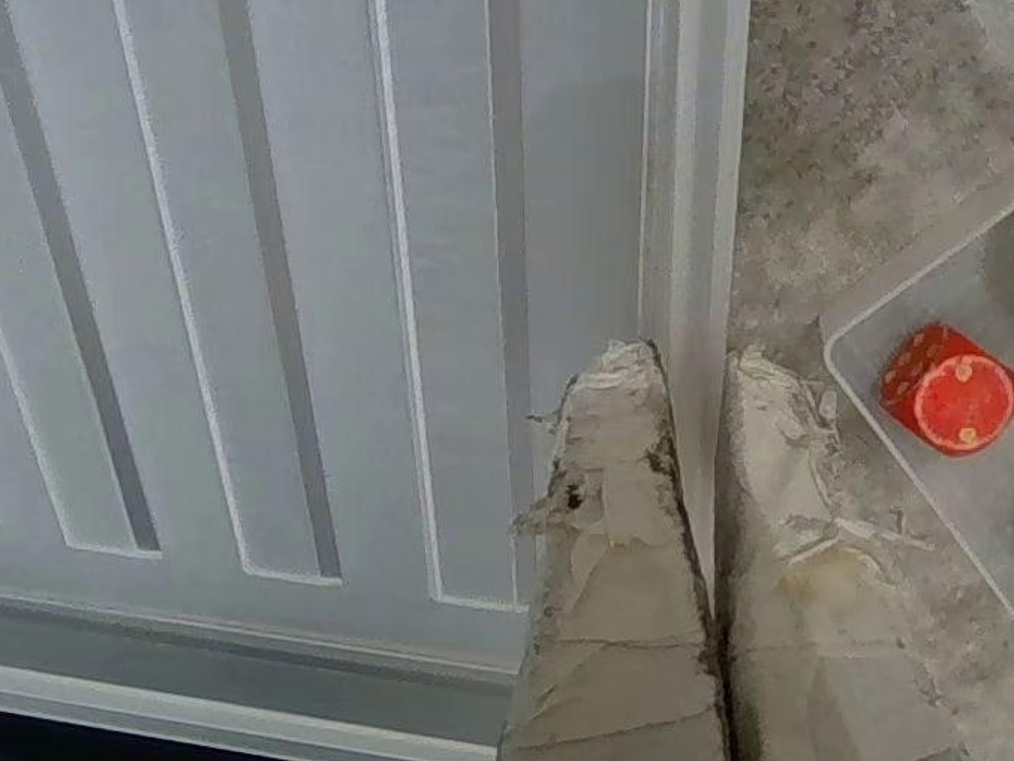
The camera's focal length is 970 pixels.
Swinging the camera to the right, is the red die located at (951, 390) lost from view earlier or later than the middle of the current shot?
Later
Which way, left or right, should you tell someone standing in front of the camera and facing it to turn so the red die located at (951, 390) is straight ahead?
Left
